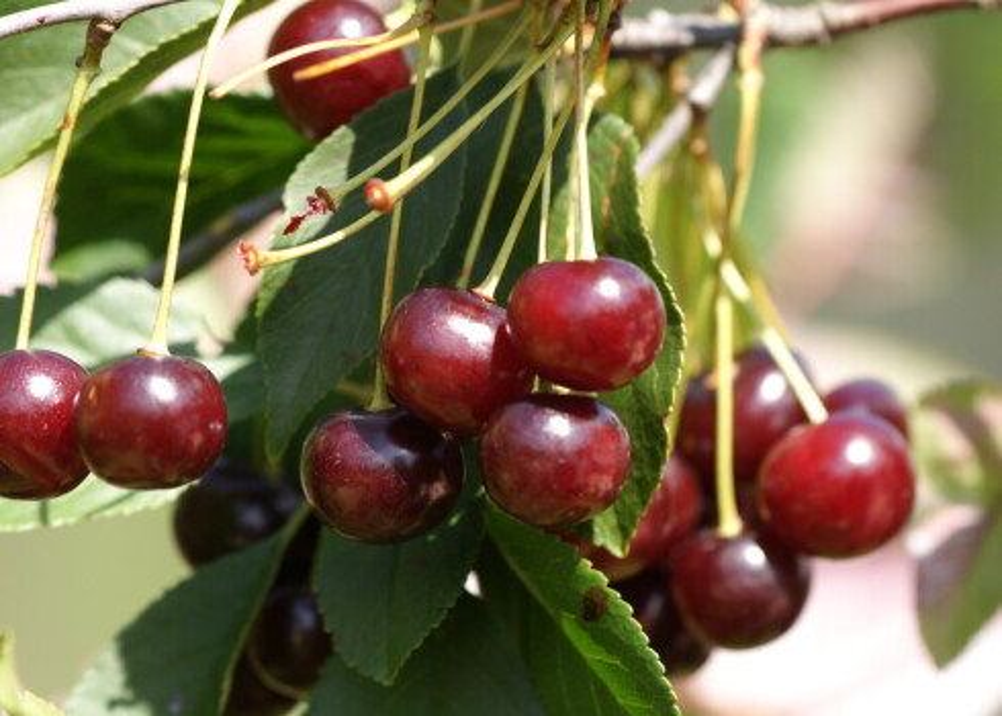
Prompt: More than 600 mm between the camera and the green leaf at <348, 271>? Write 1 for yes and 0 for no.
Response: 0

Prompt: More than 500 mm between the camera and the dark red cherry at <381, 475>? Write 1 for yes and 0 for no.
Response: 0

Prompt: More than 200 mm between the camera and the cherry cluster at <493, 401>? Write 1 for yes and 0 for no.
Response: 1

Prompt: More than 800 mm between the camera and the cherry stem at <56, 164>? Write 1 for yes and 0 for no.
Response: 0

Prompt: More than 210 mm between the camera and pixel <393, 608>? Write 1 for yes and 0 for no.
Response: 1

Prompt: More than 930 mm between the camera and pixel <763, 561>? Write 1 for yes and 0 for no.
Response: 0

